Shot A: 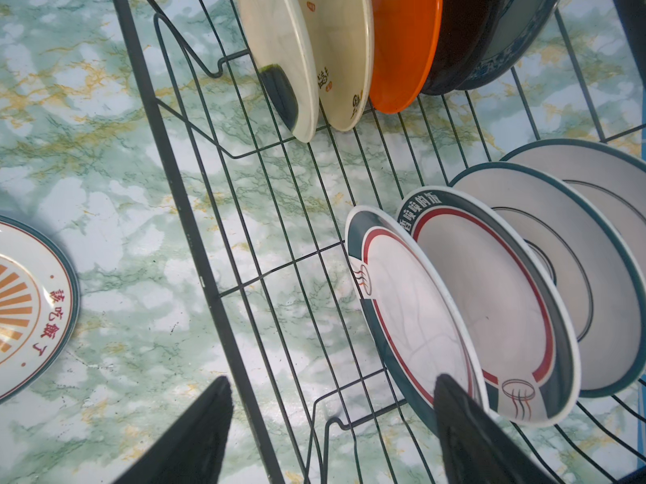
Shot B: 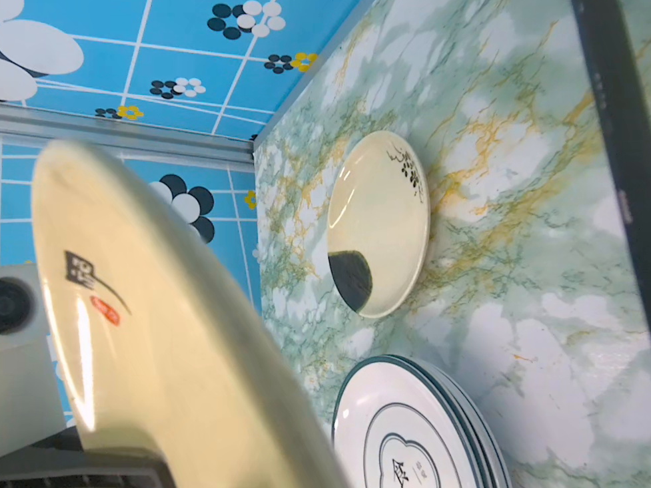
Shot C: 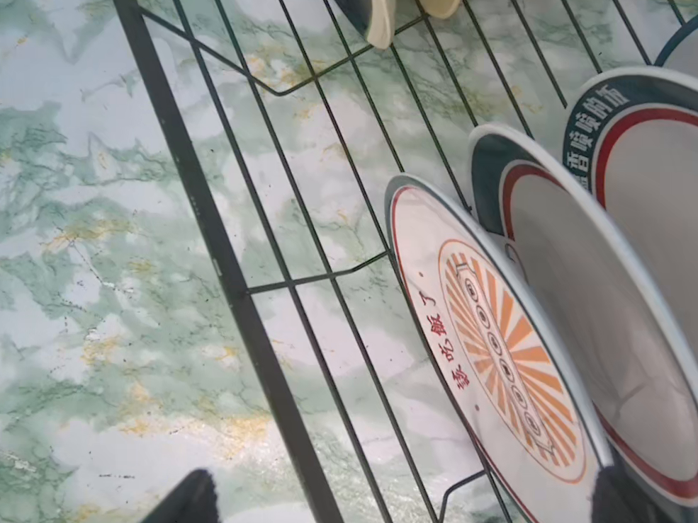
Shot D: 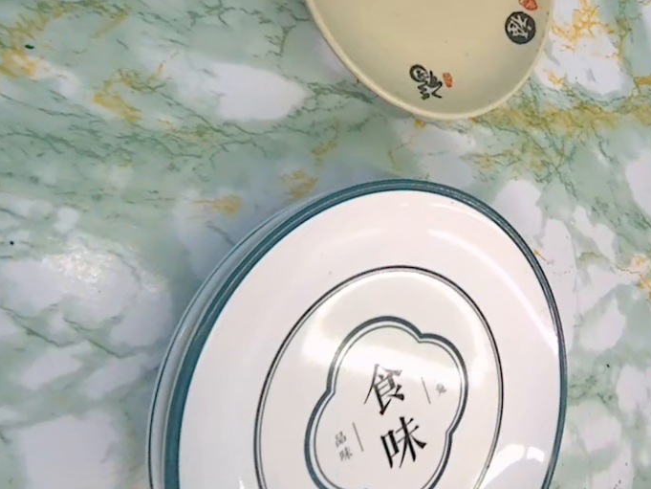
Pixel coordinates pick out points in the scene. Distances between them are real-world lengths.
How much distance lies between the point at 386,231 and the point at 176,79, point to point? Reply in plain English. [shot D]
The distance of the point at 386,231 from the point at 176,79 is about 104 millimetres.
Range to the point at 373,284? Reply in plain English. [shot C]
The point at 373,284 is at a depth of 313 millimetres.
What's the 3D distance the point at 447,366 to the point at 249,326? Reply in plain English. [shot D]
The distance from the point at 447,366 to the point at 249,326 is 97 millimetres.
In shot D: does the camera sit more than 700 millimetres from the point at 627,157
No.
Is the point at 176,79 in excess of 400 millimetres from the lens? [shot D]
No.
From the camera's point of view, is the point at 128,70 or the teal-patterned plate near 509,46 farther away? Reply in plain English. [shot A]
Comparing how far the teal-patterned plate near 509,46 and the point at 128,70 are from the camera, the farther is the point at 128,70.
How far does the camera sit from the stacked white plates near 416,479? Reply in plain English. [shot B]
From the lens, the stacked white plates near 416,479 are about 299 millimetres away.
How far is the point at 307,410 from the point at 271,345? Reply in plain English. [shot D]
distance from the point at 307,410 to the point at 271,345 is roughly 30 millimetres
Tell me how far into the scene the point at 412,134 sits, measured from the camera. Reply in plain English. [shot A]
Seen from the camera, the point at 412,134 lies at a depth of 318 millimetres.
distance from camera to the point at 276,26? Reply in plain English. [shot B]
The distance between the camera and the point at 276,26 comes out to 530 millimetres.
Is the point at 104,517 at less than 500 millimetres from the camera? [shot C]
Yes.
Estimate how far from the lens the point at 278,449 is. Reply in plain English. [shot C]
Seen from the camera, the point at 278,449 lies at a depth of 327 millimetres.
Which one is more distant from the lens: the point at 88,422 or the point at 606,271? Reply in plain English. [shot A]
Of the pair the point at 88,422 and the point at 606,271, the one farther out is the point at 88,422.
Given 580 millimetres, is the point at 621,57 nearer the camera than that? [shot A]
Yes.
